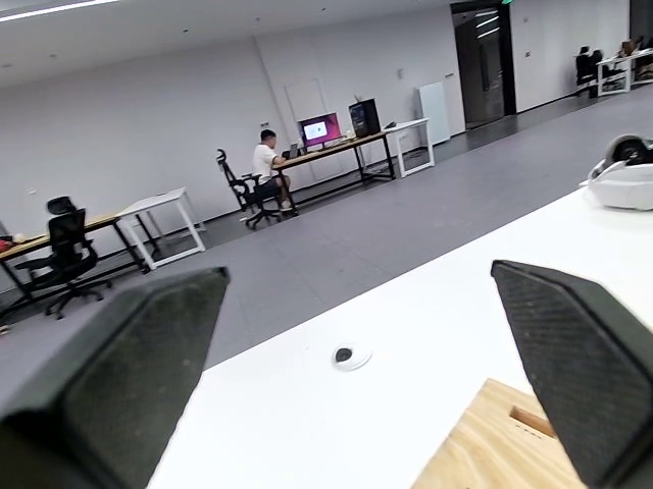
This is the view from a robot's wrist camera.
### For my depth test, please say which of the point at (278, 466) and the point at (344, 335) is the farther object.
The point at (344, 335) is further away.

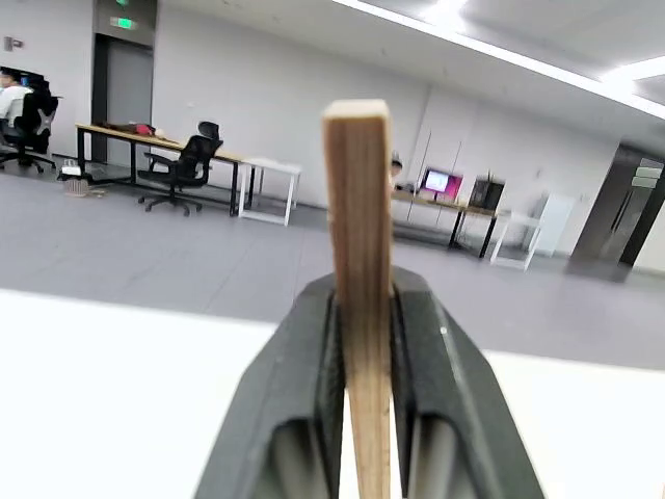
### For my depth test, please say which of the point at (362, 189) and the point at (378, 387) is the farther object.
The point at (378, 387) is further away.

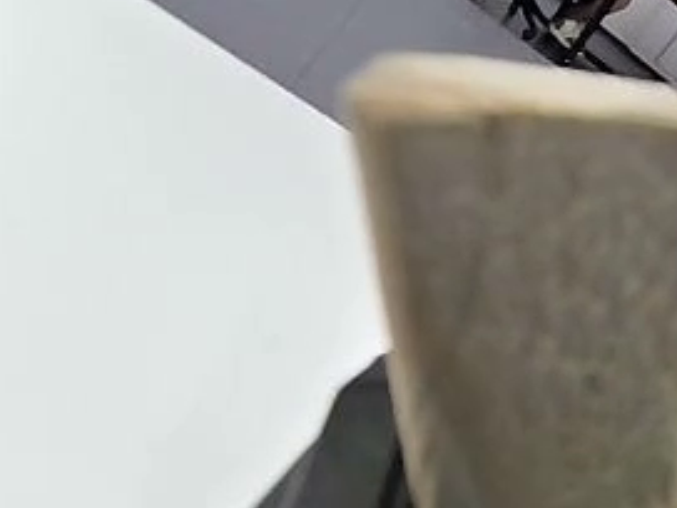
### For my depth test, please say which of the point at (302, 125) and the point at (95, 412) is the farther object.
The point at (302, 125) is further away.

